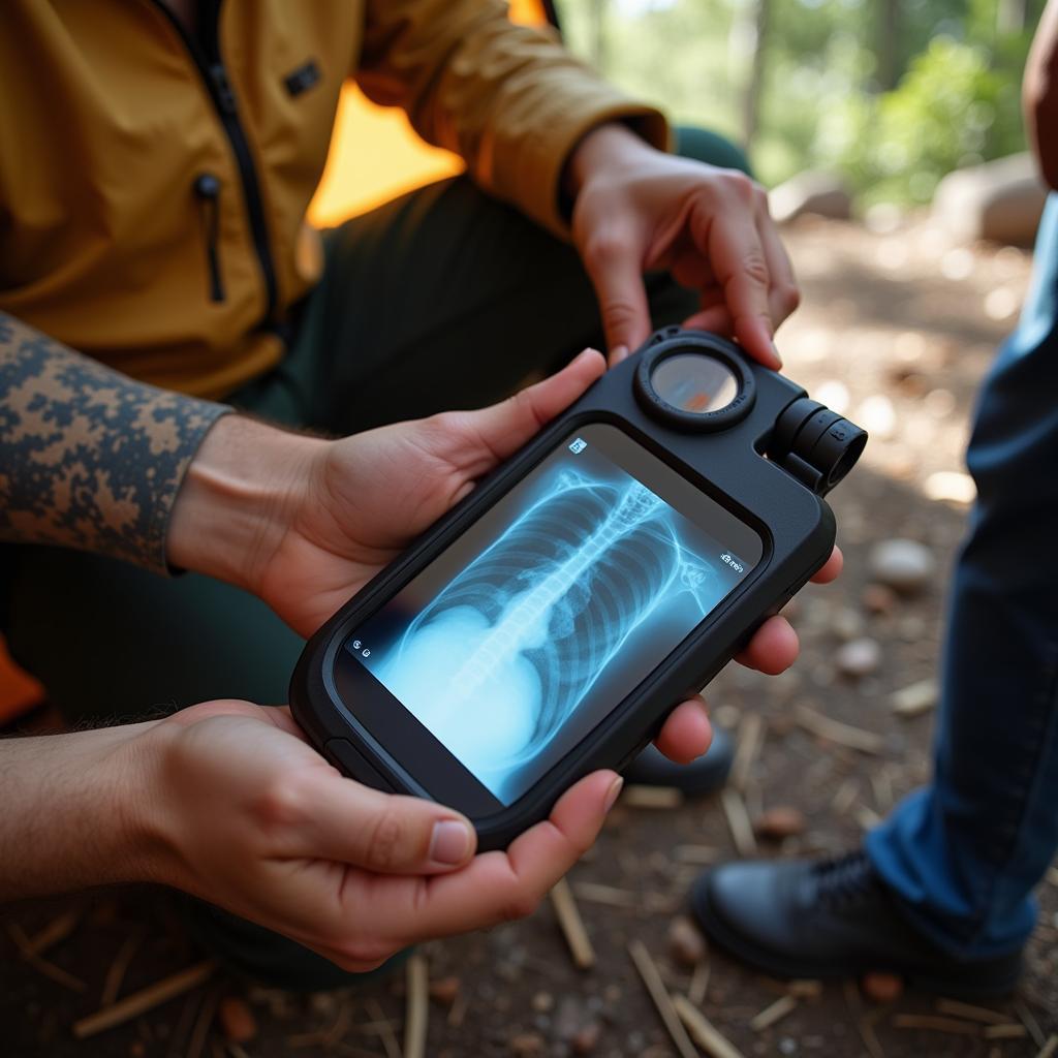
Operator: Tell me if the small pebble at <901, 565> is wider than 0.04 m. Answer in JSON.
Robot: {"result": true}
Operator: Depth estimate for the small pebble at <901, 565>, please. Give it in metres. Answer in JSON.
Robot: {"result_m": 1.083}
